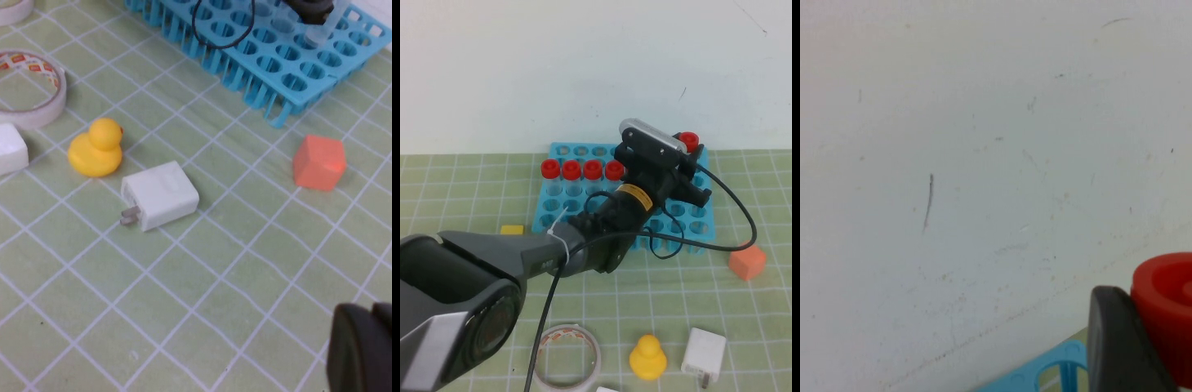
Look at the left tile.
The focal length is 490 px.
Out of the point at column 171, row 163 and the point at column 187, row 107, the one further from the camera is the point at column 187, row 107.
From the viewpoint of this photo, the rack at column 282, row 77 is 51.2 centimeters away.
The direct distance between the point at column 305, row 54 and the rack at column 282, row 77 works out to 4.7 centimeters.
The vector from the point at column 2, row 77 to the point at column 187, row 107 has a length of 18.9 centimeters.
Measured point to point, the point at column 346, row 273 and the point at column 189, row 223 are 14.6 centimeters apart.
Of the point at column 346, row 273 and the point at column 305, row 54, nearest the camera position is the point at column 346, row 273.
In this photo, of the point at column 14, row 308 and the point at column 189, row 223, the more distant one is the point at column 189, row 223.
